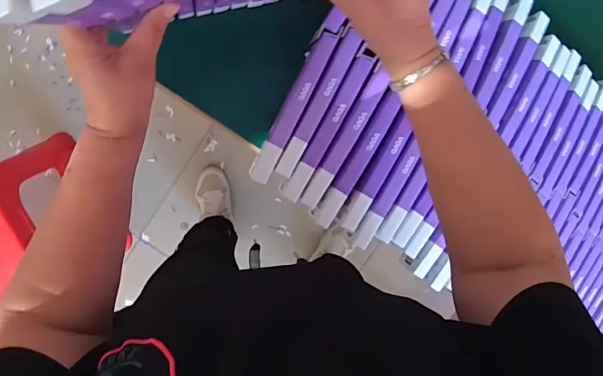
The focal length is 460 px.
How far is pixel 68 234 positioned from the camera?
33.2cm

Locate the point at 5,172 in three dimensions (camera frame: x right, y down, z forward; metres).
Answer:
(-0.615, -0.027, 0.824)

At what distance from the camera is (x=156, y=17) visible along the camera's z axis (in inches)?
12.84

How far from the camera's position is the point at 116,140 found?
34.7 centimetres

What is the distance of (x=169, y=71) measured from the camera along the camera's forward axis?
1.820 feet

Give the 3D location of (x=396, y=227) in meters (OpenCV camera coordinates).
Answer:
(0.112, 0.046, 0.530)

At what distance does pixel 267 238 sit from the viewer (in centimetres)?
129.5

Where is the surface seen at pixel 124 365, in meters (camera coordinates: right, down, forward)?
(-0.096, 0.102, 0.233)

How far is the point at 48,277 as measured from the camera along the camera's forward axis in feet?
1.06

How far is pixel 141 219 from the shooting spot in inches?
49.29

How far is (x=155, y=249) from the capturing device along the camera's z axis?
1270 mm

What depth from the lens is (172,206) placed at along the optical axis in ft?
4.15
